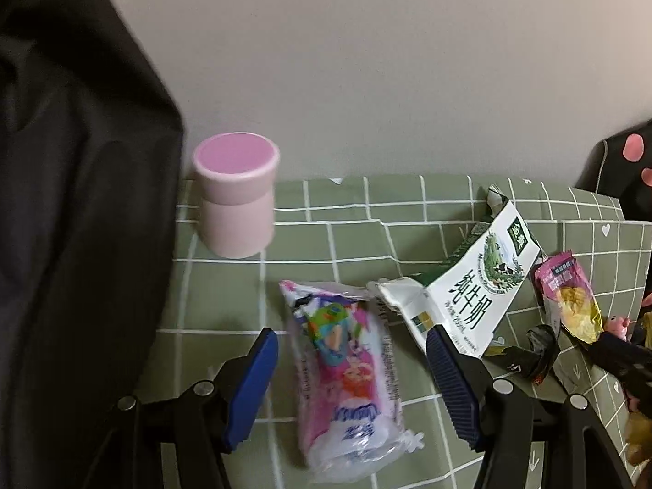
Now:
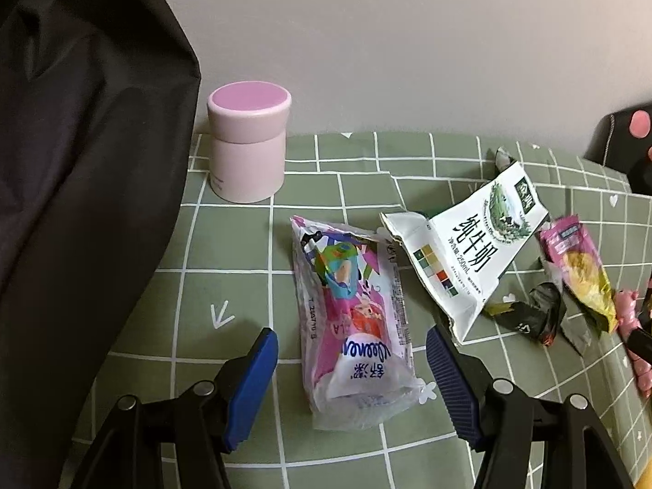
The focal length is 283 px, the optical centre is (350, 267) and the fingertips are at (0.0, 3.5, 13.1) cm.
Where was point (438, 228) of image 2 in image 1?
[435, 294]
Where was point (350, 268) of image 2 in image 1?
[341, 333]
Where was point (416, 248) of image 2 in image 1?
[413, 315]
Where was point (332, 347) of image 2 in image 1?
[325, 410]
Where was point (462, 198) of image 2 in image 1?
[455, 249]
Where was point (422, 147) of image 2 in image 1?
[413, 190]
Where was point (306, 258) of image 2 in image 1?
[297, 322]
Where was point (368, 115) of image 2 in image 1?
[356, 156]
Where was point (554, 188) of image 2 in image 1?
[546, 223]
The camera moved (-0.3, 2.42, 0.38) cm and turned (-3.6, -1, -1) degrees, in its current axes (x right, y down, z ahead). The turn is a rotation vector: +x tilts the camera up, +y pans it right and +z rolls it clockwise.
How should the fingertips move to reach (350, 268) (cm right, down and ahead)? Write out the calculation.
Match in image 1: (341, 333)
Lens distortion: small
With the camera's turn undone = (341, 333) rotated by (3.6, 1, 1) degrees = (345, 314)
Parallax in y = 314 − 268 = 46 px
Pixels from centre = 314 − 267 = 47 px
Depth = (focal length × move down − pixels from centre × move ahead) ÷ parallax = (283 × 2.42 − 47 × 0.38) ÷ 46 = (684.86 − 17.86) ÷ 46 = 667 ÷ 46 = 14.5 cm
Right of the camera = (x − centre x) × depth ÷ focal length = (350 − 350) × 14.5 ÷ 283 = 0.0 cm
Down from the camera = (y − centre y) × depth ÷ focal length = (268 − 267) × 14.5 ÷ 283 = 0.1 cm
Offset = (right, down, depth) − fingertips = (0.0, 0.1, 14.5) − (0.0, 3.5, 13.1) = (0.0, -3.4, 1.4) cm
Would closing now pinch that exact spot? no
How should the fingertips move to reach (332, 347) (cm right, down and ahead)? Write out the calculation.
Match in image 1: (325, 410)
Lens distortion: too large to triangulate
Depth ≈ 11.4 cm
Right of the camera ≈ -0.7 cm
Down from the camera ≈ 3.4 cm
Offset = (right, down, depth) − fingertips = (-0.7, 3.4, 11.4) − (0.0, 3.5, 13.1) = (-0.7, -0.1, -1.7) cm
Would closing now pinch that exact spot? yes
